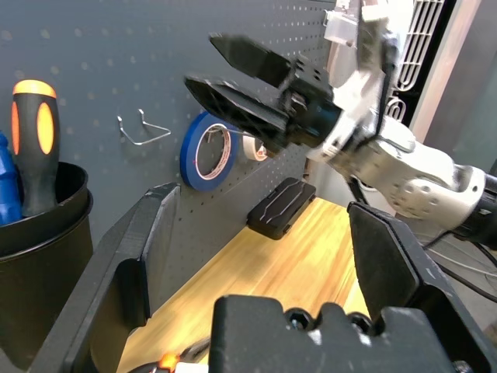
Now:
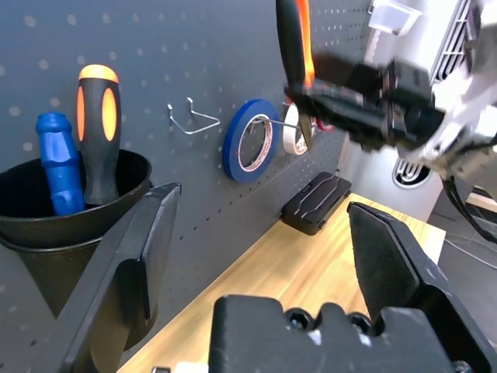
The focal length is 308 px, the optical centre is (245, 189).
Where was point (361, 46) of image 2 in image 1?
[319, 56]
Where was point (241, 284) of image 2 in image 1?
[207, 291]
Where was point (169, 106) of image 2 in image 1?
[119, 118]
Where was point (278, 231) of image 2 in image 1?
[244, 237]
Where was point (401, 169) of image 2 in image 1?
hidden
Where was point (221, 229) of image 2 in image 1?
[183, 237]
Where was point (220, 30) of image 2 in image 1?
[170, 44]
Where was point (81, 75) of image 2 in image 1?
[15, 90]
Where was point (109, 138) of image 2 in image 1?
[46, 151]
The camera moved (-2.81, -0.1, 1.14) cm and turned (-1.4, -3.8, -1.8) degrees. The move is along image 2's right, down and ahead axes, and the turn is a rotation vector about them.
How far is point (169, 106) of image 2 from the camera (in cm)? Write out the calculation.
Match in image 1: (119, 118)
Lens distortion: small
With the camera's turn undone = (119, 118) rotated by (1.4, 3.8, 1.8) degrees = (144, 108)
Shift in x = 144 - 169 = -25 px
Pixels from centre = 144 - 245 = -101 px
Depth = (focal length * move right - pixels from centre * move ahead) / shift = (308 * (-2.81) - (-101) * 1.14) / (-25) = (-865.48 - (-115.14)) / (-25) = -750.34 / (-25) = 30.0 cm
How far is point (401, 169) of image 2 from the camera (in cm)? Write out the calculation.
Match in image 1: hidden, so can't triangulate
Depth by eye: about 113.5 cm
